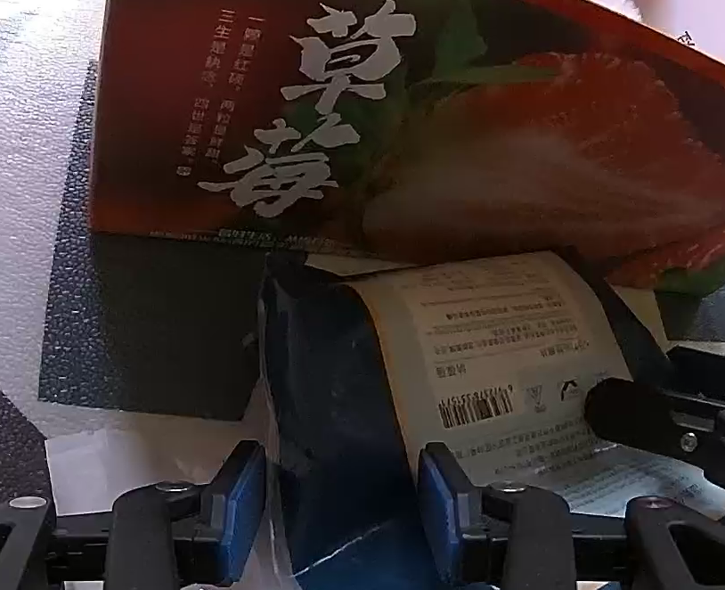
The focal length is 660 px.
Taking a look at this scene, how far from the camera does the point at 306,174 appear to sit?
0.202m

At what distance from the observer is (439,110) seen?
184mm

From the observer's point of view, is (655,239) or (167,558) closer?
(167,558)

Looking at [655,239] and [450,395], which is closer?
[450,395]

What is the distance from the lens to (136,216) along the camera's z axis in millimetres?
209

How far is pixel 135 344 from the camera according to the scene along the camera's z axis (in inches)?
8.01

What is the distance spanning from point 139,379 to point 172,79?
0.092 meters

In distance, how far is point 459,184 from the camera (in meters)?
0.216

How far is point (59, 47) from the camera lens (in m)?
0.250

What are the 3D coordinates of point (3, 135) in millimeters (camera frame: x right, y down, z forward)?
(-135, -61, 220)

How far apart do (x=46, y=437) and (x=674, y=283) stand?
286mm

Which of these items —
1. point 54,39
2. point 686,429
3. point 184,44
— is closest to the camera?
point 184,44

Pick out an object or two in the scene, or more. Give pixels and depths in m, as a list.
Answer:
- white label (494, 359): 0.195 m

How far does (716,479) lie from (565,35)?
12.7 cm

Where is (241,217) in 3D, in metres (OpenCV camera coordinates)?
(-0.040, -0.026, 0.219)

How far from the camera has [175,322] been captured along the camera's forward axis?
0.213 metres

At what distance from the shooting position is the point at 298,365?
0.169 m

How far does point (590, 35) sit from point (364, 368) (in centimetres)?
10.8
